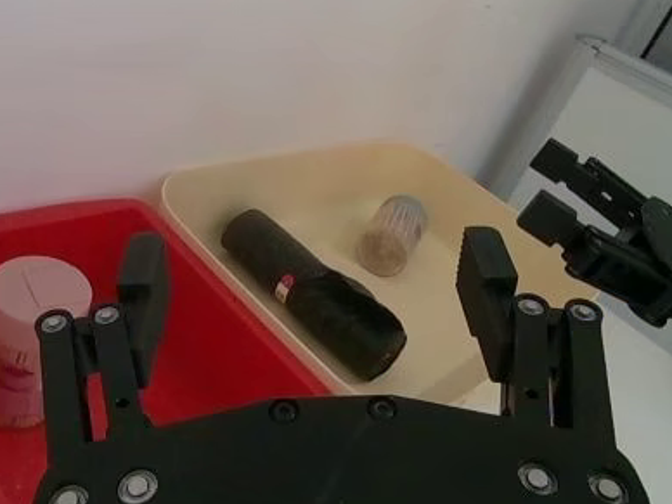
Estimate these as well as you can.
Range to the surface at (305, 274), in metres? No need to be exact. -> Around 0.55 metres.
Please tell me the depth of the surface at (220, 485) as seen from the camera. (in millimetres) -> Around 104 millimetres.
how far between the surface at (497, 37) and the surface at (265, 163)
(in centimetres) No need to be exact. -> 30 centimetres or so.
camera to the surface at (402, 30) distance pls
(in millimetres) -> It's roughly 583 millimetres from the lens.
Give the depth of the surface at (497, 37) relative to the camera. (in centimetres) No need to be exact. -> Its depth is about 71 centimetres.
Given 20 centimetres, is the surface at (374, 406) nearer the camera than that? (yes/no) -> yes
